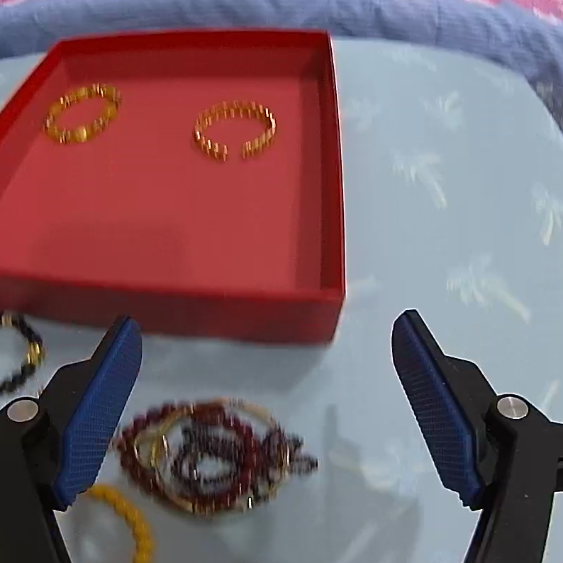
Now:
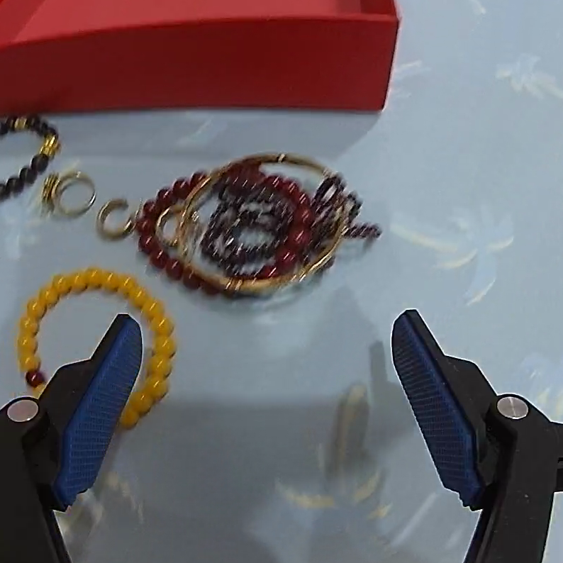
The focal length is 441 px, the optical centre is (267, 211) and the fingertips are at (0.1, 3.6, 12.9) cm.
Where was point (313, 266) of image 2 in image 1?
[262, 494]
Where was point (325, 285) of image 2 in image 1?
[272, 504]
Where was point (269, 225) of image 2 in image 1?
[226, 458]
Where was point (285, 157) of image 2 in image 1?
[239, 404]
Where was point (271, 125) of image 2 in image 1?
[231, 360]
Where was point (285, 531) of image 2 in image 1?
out of view
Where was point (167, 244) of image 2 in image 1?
[143, 464]
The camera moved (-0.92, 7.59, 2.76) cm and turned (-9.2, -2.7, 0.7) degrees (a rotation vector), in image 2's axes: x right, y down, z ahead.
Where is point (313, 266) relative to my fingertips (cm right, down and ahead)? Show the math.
Match in image 1: (262, 494)
Lens distortion: too large to triangulate
Estimated depth: about 14.5 cm
Right of the camera = (x - centre x) * depth / focal length = (313 - 267) * 14.5 / 441 = 1.5 cm
Down from the camera = (y - centre y) * depth / focal length = (266 - 211) * 14.5 / 441 = 1.8 cm
From the fingertips = (right, down, depth) - fingertips = (1.5, 1.8, 14.5) - (0.1, 3.6, 12.9) = (1.4, -1.8, 1.6) cm
Between the fingers? no
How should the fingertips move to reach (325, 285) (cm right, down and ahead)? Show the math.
Match in image 1: (272, 504)
Lens distortion: too large to triangulate
Estimated depth: about 15.4 cm
Right of the camera = (x - centre x) * depth / focal length = (325 - 267) * 15.4 / 441 = 2.0 cm
Down from the camera = (y - centre y) * depth / focal length = (285 - 211) * 15.4 / 441 = 2.6 cm
From the fingertips = (right, down, depth) - fingertips = (2.0, 2.6, 15.4) - (0.1, 3.6, 12.9) = (1.9, -1.0, 2.5) cm
Between the fingers? no
